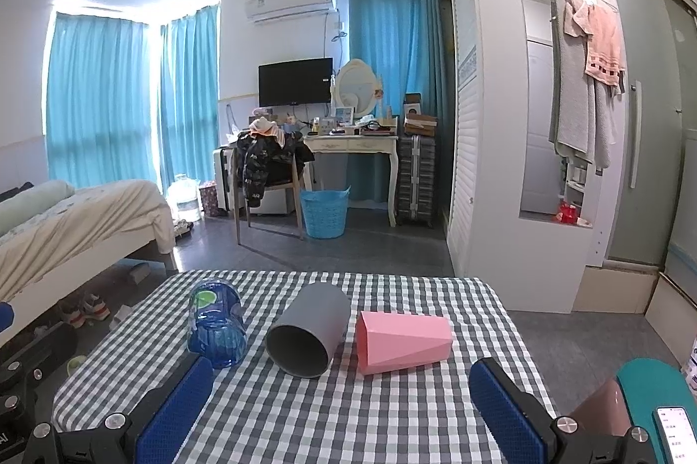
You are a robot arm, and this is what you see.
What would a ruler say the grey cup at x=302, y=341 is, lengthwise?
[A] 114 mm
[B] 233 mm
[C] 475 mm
A
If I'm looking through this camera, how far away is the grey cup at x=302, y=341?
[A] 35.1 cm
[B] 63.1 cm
A
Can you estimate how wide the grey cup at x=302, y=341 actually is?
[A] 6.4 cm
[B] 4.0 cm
A
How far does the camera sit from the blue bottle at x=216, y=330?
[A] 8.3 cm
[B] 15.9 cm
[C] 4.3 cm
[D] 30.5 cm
D
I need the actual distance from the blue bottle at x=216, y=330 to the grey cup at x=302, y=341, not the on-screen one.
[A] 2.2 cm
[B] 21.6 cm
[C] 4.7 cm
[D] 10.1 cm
D
